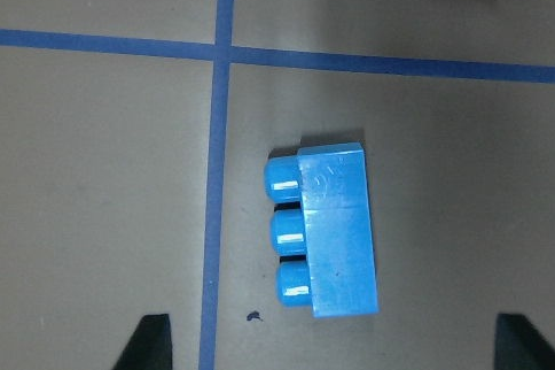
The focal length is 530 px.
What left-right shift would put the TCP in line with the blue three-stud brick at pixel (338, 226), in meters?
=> It comes to 0.012 m to the right.
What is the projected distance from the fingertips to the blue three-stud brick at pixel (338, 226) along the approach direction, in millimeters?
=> Roughly 136 mm ahead of the tips.
